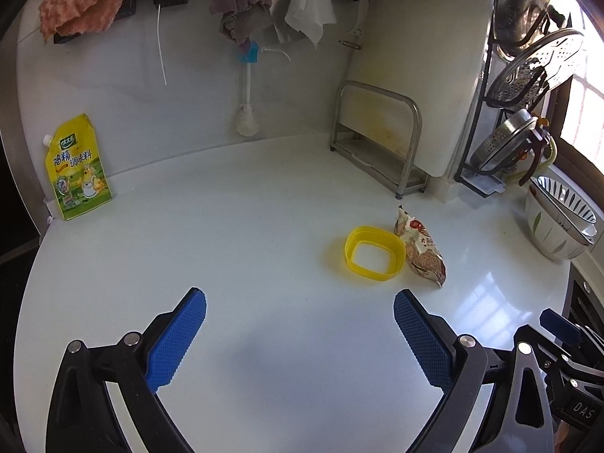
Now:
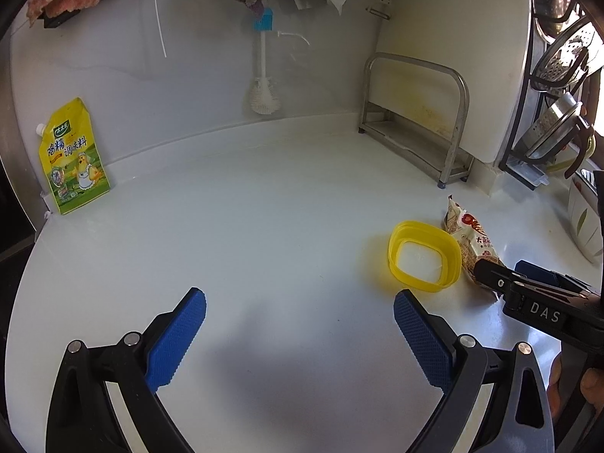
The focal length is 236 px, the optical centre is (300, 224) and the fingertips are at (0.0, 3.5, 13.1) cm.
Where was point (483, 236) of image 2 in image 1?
[427, 237]
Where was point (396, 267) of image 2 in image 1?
[352, 262]
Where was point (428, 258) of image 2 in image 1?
[380, 255]
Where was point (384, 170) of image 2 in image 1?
[349, 185]
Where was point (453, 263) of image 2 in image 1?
[400, 258]
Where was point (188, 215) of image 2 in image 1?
[184, 223]
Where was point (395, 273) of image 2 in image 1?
[351, 267]
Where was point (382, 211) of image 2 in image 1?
[344, 219]
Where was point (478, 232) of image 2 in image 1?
[422, 234]
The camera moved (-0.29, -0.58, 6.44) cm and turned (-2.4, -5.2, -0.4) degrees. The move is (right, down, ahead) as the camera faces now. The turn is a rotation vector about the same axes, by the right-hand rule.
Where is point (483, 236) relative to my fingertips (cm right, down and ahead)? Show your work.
In image 1: (427, 237)
Lens distortion: too large to triangulate
Depth: about 18.6 cm
Right of the camera: about 18.5 cm
Down from the camera: about 1.2 cm
Offset = (right, down, depth) - fingertips = (18.5, 1.2, 18.6) - (0.0, 3.5, 13.1) = (18.5, -2.3, 5.5) cm
Between the fingers? no
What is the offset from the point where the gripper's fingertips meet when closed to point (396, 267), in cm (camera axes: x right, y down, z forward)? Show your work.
In image 1: (352, 262)
Lens distortion: too large to triangulate
Depth: about 18.1 cm
Right of the camera: about 7.9 cm
Down from the camera: about 3.5 cm
Offset = (right, down, depth) - fingertips = (7.9, 3.5, 18.1) - (0.0, 3.5, 13.1) = (7.9, 0.0, 5.0) cm
Between the fingers? no
